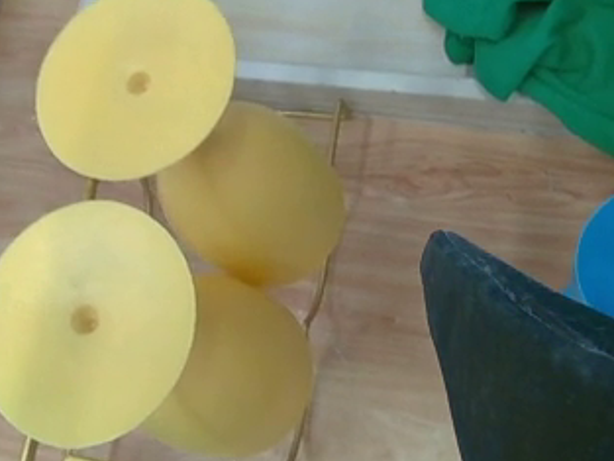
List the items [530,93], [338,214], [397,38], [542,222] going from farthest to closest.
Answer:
1. [397,38]
2. [542,222]
3. [530,93]
4. [338,214]

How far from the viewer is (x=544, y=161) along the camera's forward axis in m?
0.566

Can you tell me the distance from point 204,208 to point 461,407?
0.204m

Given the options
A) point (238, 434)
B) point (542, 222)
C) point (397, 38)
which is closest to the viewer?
point (238, 434)

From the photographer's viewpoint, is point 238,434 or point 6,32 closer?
point 238,434

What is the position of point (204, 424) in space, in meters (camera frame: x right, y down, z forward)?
(-0.041, 0.076, 0.306)

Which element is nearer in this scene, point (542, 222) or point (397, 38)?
point (542, 222)

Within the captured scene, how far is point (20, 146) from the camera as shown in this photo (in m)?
0.652

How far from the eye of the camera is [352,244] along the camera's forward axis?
575 millimetres

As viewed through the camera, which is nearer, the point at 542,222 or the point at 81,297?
the point at 81,297

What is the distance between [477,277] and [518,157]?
1.529ft

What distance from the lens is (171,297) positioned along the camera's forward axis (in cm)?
22.9

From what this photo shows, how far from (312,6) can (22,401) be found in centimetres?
47.6

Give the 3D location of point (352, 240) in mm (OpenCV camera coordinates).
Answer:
(32, 6, 576)

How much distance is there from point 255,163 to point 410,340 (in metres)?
0.270

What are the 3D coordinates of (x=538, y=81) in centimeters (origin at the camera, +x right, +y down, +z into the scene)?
(14.9, -9.7, 50.4)

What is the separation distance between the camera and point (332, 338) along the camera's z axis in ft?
1.835

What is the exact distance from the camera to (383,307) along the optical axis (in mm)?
558

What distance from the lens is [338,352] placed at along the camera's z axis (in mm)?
556

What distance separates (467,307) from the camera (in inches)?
5.12

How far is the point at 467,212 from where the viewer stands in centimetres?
56.6

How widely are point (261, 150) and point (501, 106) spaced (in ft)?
0.890

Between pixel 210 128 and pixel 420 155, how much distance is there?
36.1 centimetres
